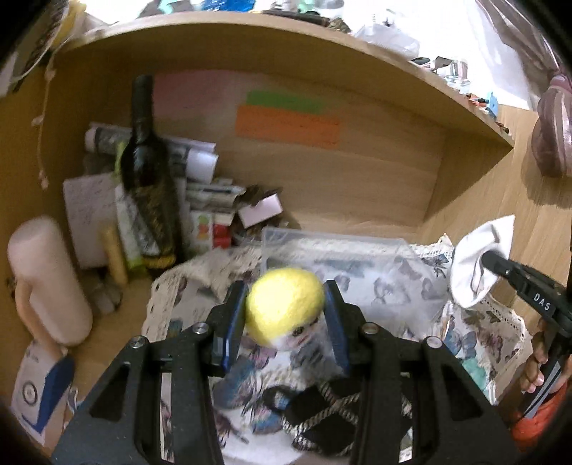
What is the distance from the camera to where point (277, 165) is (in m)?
0.412

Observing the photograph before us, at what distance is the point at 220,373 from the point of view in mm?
64

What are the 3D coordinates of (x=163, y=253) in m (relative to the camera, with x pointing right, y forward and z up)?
(-0.157, 0.251, -0.028)

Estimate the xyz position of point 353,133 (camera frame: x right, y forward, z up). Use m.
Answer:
(0.137, 0.403, 0.200)

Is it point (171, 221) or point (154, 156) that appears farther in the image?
point (171, 221)

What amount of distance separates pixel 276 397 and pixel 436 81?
397mm

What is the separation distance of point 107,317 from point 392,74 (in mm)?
484

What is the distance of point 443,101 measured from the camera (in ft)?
0.697

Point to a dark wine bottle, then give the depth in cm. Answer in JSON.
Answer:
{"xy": [150, 172], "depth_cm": 20.7}

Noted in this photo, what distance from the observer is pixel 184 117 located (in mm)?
332

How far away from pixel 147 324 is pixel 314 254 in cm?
30.6

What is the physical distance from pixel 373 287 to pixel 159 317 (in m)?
0.333

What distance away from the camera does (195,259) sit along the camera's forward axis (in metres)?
0.267

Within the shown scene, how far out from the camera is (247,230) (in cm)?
37.4

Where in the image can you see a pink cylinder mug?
(47, 283)

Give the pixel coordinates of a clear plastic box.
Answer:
(333,250)

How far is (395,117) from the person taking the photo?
392 millimetres

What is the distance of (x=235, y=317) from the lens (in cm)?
8.5

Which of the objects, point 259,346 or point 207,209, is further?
point 207,209

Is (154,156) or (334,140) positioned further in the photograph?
(334,140)

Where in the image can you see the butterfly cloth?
(479, 333)
